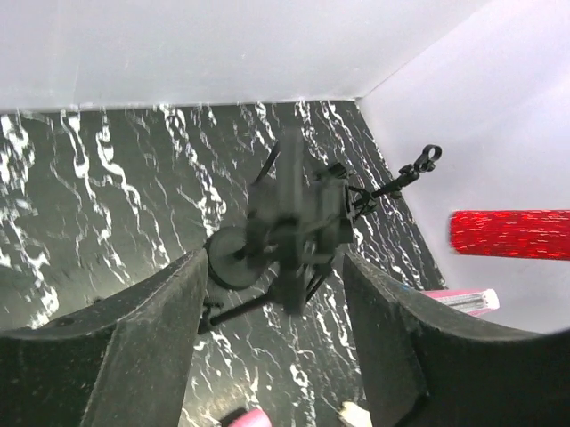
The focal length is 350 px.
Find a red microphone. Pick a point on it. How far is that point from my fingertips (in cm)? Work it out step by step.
Where the fingertips would meet: pixel (274, 259), depth ≈ 14.9 cm
Red microphone: pixel (487, 233), depth ≈ 28.3 cm
Ahead = object depth - fingertip depth = 28.3 - 14.9 = 13.4 cm
Right of the fingertips ≈ 17.3 cm
Down from the fingertips ≈ -0.4 cm
Straight-line distance = √(ahead² + right² + down²) = √(13.4² + 17.3² + (-0.4)²) = 21.9 cm
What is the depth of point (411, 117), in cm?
95.0
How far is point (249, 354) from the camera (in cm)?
54.5
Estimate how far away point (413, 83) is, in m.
0.93
